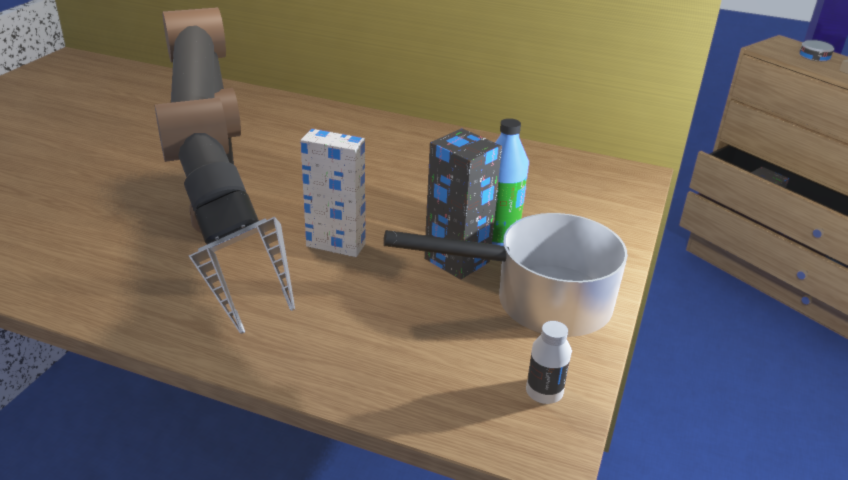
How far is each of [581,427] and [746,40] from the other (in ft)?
13.720

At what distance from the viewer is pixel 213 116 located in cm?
98.1

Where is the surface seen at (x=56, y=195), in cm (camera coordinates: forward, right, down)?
(132.5, -62.0, -7.5)

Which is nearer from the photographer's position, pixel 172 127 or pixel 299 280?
pixel 172 127

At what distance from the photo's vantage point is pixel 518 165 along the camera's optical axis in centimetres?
116.3

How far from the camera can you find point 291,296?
92.6 centimetres

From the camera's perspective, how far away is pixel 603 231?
1136 millimetres

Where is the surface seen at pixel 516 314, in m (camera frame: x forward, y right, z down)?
(1.090, 0.128, 0.103)

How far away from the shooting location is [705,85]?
12.885 ft

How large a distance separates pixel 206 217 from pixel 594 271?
22.42 inches

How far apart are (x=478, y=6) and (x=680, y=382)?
1224 mm

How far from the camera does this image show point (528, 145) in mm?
1550

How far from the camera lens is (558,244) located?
1184 mm

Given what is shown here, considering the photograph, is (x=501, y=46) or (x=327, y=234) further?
(x=501, y=46)

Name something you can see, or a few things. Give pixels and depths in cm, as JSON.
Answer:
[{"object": "box", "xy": [462, 195], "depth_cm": 109.7}, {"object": "bottle", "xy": [549, 364], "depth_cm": 93.1}]

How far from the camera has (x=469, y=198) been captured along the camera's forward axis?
3.596 feet

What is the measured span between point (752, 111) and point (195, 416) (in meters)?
1.780

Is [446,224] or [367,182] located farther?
[367,182]
